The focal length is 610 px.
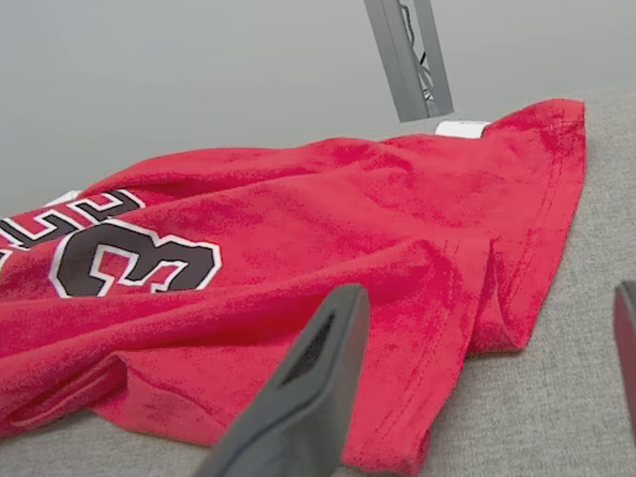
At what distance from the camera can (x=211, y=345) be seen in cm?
23.5

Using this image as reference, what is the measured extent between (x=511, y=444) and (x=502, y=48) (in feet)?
1.916

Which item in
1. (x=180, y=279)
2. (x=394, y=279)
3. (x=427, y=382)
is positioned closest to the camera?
(x=427, y=382)

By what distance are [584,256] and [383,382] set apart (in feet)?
0.325

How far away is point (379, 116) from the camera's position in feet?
2.415

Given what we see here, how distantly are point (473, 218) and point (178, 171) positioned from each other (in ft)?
0.503

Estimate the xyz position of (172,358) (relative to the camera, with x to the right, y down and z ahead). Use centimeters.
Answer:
(-4.7, 4.1, 22.5)

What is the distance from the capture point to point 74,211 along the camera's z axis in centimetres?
33.2

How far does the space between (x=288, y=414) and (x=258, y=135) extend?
71.8 cm

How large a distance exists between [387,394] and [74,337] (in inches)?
4.51

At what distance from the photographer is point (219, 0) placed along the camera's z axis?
27.59 inches

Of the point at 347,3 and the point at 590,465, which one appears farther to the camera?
the point at 347,3

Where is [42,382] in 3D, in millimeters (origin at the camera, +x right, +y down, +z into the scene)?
(-92, 50, 240)

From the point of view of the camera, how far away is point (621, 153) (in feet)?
0.952

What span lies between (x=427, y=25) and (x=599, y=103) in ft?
1.147

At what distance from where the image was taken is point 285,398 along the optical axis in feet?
0.270

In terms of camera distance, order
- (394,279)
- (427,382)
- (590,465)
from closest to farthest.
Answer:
(590,465) → (427,382) → (394,279)

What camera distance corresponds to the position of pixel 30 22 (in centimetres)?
75.6

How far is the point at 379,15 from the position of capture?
677 mm

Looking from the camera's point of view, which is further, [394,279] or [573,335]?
[394,279]

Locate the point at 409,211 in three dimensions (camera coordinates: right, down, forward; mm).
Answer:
(41, -12, 277)

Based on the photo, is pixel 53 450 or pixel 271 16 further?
pixel 271 16

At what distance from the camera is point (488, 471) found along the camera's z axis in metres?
0.171
